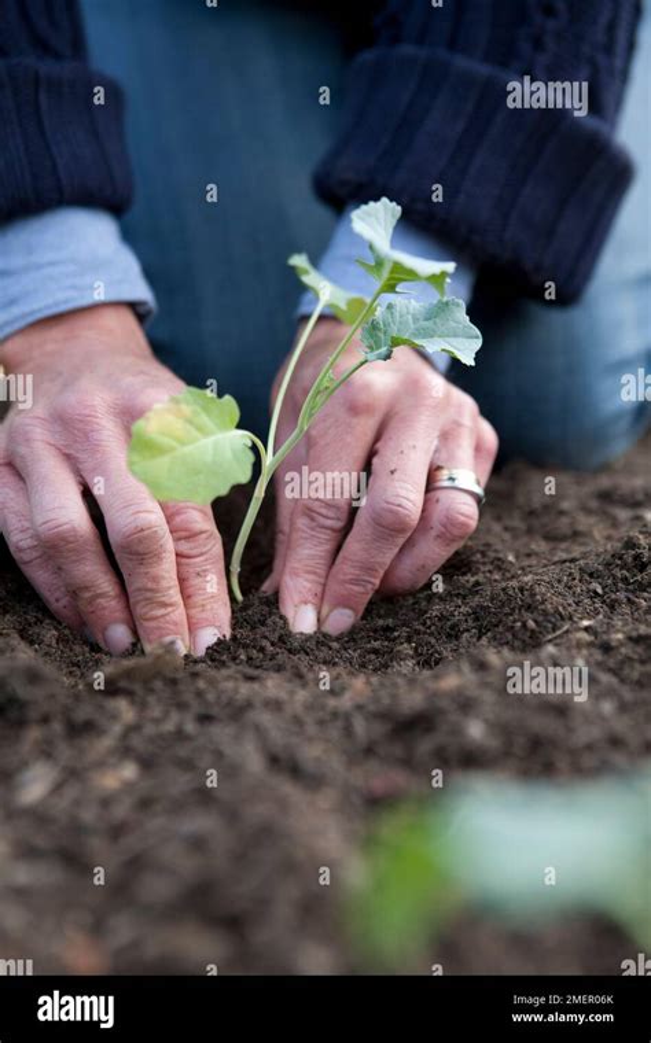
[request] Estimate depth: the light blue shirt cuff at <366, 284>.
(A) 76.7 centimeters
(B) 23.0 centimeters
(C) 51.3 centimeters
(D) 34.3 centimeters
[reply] A
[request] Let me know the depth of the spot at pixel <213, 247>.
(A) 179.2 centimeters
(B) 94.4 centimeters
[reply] B
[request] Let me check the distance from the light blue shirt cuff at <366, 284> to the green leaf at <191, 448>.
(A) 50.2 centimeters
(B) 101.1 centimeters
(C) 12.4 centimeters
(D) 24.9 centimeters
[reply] D
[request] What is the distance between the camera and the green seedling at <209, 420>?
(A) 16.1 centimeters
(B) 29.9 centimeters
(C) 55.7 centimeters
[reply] C
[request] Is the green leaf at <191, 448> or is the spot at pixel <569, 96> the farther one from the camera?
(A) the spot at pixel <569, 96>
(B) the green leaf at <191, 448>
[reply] A
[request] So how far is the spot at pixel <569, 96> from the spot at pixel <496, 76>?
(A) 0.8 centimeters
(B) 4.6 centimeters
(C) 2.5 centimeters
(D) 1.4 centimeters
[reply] B
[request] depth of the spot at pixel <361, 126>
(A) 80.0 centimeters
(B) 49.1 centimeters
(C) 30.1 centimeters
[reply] A
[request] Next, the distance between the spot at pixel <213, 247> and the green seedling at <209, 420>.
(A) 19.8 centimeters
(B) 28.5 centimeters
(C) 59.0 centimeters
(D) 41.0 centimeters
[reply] D
